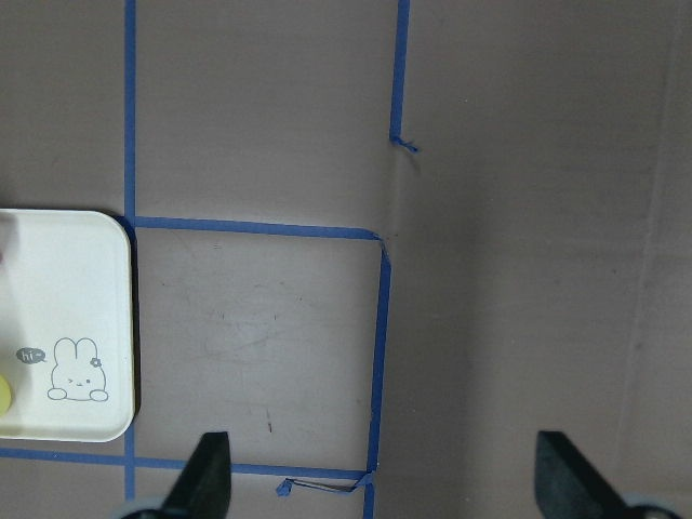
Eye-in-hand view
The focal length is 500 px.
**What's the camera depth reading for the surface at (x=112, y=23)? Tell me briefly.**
0.441m from the camera.

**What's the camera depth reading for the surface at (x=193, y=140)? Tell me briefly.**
0.454m from the camera.

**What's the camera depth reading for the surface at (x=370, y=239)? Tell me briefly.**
0.464m from the camera.

